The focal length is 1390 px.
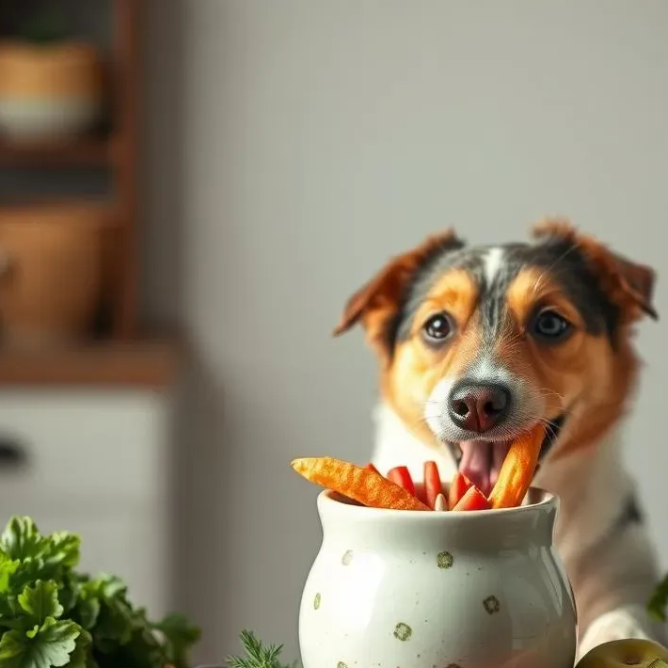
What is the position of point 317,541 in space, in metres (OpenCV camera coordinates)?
(-0.04, 0.53, 3.55)

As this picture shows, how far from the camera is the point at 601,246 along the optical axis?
1549 mm

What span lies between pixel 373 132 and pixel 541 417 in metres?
2.24

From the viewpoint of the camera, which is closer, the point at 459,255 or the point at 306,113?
the point at 459,255

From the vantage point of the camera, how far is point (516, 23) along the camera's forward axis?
3453mm

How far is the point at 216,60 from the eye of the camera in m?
3.46

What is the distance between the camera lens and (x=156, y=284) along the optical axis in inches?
138

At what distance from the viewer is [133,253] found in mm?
3256

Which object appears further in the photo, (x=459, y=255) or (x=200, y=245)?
(x=200, y=245)

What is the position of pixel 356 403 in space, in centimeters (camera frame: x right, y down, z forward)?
(6, 17, 348)

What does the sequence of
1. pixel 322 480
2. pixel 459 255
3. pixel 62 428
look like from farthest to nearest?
pixel 62 428, pixel 459 255, pixel 322 480

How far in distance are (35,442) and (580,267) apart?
176cm

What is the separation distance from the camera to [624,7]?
3436 mm

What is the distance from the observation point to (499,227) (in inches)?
137

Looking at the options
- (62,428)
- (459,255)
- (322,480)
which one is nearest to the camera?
(322,480)

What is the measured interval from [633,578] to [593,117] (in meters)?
2.21

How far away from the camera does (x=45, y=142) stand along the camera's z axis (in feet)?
10.6

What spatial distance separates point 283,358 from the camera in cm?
350

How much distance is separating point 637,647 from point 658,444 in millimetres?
2609

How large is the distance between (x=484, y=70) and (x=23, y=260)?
122 centimetres

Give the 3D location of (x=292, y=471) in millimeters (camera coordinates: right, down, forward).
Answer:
(-105, 344, 3468)

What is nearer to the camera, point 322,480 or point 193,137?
point 322,480

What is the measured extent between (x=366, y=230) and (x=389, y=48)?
17.8 inches
